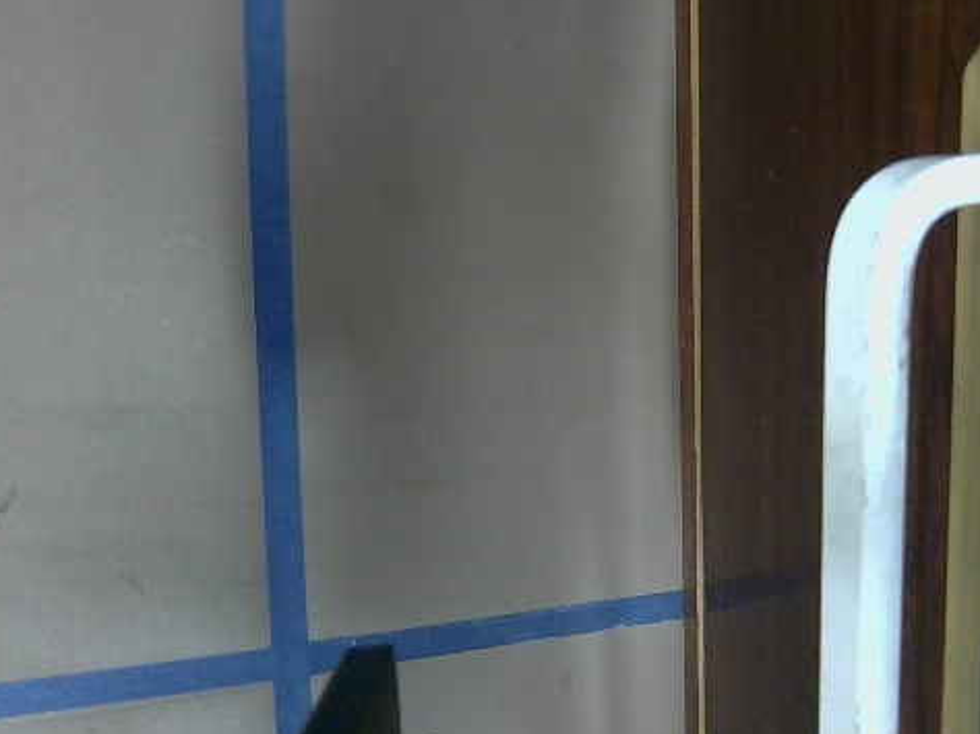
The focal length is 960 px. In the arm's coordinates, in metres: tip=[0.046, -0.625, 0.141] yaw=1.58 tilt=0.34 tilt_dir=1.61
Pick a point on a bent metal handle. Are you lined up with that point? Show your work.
Bent metal handle: at (885, 222)
Spot straight below the gripper: (501, 469)
Error right in the image ≈ 0.023 m
Error up in the image ≈ 0.072 m
Image right, in the arm's axes = (cos(yaw), sin(yaw)) = (cos(1.58), sin(1.58)) = (-0.009, 1.000)
Image up, in the arm's axes = (-sin(yaw), cos(yaw)) = (-1.000, -0.009)
Move = error right · image right + error up · image up = 0.023 · (-0.009, 1.000) + 0.072 · (-1.000, -0.009) = (-0.072, 0.022) m
Target = tip + move = (0.046, -0.625) + (-0.072, 0.022) = (-0.026, -0.603) m
Length of the move = √((-0.072)² + 0.022²) = 0.075 m
Lined up (within 0.02 m)? 0.075 ≥ 0.02, so no
